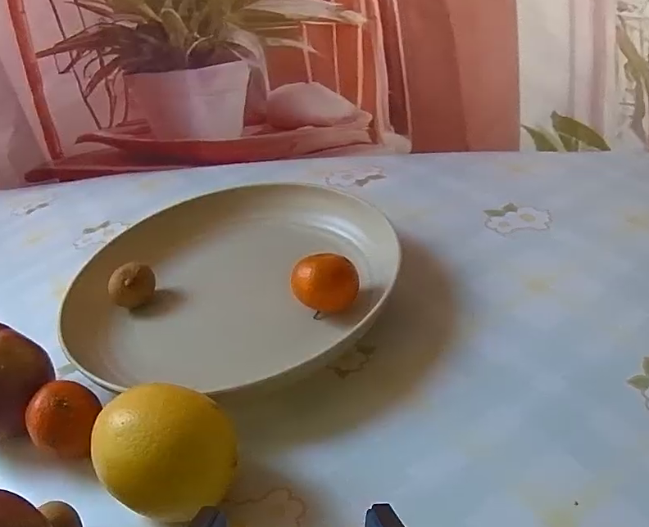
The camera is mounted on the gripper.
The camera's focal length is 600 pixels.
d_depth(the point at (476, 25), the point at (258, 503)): 28.8 centimetres
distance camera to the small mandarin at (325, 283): 31.3 centimetres
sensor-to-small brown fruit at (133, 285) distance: 34.7 centimetres
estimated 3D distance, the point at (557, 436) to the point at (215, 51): 48.3 centimetres
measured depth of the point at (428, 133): 60.1 centimetres
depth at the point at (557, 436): 24.5 centimetres
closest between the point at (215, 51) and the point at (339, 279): the point at (339, 279)
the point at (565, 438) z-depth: 24.3 centimetres
